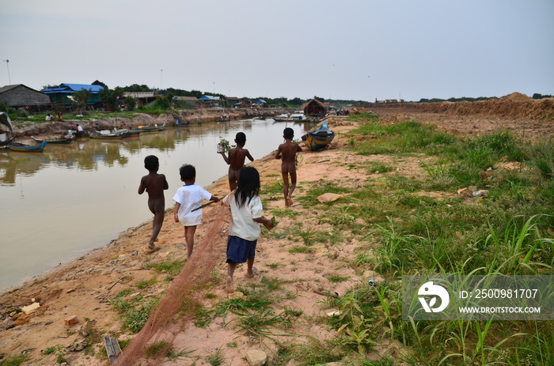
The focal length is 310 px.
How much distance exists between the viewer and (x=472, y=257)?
9.69ft

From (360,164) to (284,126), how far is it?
39131 mm

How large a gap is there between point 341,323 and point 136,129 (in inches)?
1346

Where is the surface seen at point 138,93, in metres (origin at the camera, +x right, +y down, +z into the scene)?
(-23.26, -14.98, 52.72)

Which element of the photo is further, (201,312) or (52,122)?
(52,122)

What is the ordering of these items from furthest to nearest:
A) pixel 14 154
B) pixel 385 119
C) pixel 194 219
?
pixel 385 119, pixel 14 154, pixel 194 219

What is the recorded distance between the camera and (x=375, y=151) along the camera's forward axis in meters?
11.8

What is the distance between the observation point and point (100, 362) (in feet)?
8.10

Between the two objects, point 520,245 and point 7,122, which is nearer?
point 520,245

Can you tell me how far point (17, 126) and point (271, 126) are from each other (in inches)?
1169

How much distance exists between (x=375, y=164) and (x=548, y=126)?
1183 centimetres

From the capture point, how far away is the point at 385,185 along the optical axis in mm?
6836

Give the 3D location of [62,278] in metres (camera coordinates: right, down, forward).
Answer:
(-3.25, 1.45, 4.78)

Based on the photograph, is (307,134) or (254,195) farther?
(307,134)

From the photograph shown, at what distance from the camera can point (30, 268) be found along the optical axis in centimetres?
592

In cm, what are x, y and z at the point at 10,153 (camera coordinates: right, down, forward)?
(-1764, -194, 2084)

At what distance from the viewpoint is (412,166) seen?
8742 mm

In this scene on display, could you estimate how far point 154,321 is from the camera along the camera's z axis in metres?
2.61

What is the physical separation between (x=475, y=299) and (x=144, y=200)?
996 centimetres

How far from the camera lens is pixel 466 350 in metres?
2.22

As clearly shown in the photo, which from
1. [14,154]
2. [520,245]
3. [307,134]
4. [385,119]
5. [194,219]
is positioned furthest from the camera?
[385,119]

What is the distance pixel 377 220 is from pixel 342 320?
2.50m

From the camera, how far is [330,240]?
4.48 meters
